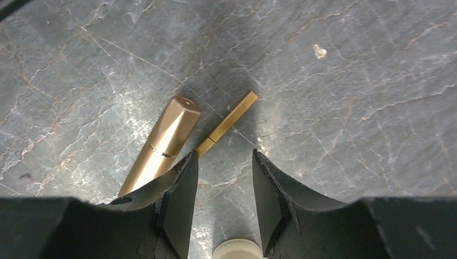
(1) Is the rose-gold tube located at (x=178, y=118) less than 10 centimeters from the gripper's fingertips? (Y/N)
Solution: Y
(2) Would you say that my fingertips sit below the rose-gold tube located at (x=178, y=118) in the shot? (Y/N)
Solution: Y
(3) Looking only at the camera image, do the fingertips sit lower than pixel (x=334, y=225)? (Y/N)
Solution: N
